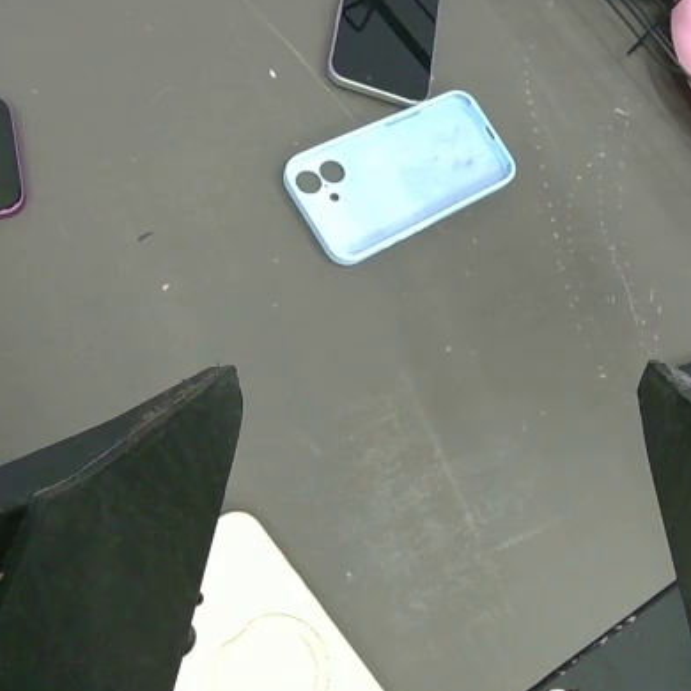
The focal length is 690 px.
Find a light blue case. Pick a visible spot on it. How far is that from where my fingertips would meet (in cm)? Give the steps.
Where the fingertips would meet: pixel (437, 382), depth ≈ 14.9 cm
Light blue case: pixel (420, 163), depth ≈ 46.3 cm
Forward = object depth − fingertip depth = 46.3 − 14.9 = 31.4 cm
Right of the fingertips ≈ -0.9 cm
Down from the fingertips ≈ -10.6 cm
Straight-line distance = √(forward² + right² + down²) = √(31.4² + (-0.9)² + (-10.6)²) = 33.2 cm
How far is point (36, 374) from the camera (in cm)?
34.5
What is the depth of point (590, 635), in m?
0.405
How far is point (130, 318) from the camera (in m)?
0.369
